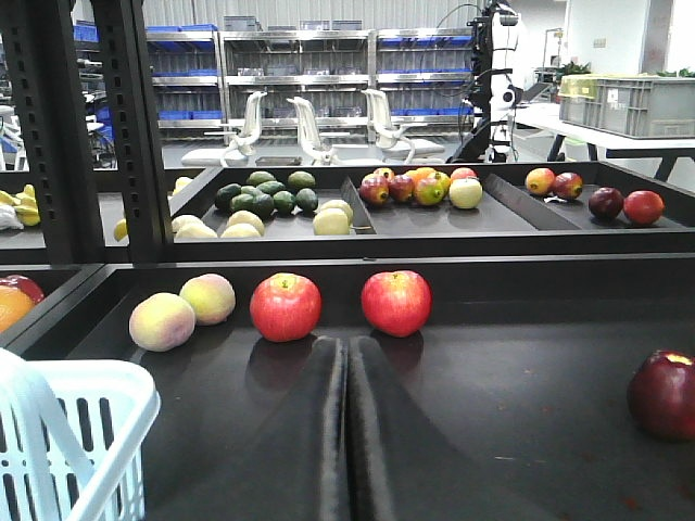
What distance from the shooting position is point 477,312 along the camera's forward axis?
0.83 m

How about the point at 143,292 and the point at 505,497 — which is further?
the point at 143,292

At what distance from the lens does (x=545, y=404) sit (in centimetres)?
60.0

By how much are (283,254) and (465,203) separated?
61.3cm

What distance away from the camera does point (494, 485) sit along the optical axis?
65 millimetres

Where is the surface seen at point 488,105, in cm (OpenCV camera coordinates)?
(63.9, -61.1, 238.2)

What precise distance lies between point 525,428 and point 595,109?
86.23 inches

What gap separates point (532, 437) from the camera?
54.7cm

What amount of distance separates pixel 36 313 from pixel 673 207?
1308mm

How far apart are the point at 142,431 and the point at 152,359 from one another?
1.265 feet

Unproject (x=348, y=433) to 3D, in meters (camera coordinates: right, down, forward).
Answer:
(0.001, 0.038, 0.107)

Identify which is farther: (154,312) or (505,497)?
(154,312)

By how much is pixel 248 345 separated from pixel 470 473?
0.70 metres

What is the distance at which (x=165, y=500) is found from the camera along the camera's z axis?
48.1 cm

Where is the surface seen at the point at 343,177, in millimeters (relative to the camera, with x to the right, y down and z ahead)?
(0, -201, 1622)

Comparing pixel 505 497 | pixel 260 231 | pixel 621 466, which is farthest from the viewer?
pixel 260 231

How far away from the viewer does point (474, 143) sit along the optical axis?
2.49 m

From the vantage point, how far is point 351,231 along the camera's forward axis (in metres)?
1.15

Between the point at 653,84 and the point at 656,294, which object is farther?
the point at 653,84

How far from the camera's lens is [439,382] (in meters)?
0.65

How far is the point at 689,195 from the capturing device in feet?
4.03

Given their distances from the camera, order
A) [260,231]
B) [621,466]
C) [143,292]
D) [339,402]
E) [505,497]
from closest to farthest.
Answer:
[505,497]
[339,402]
[621,466]
[143,292]
[260,231]
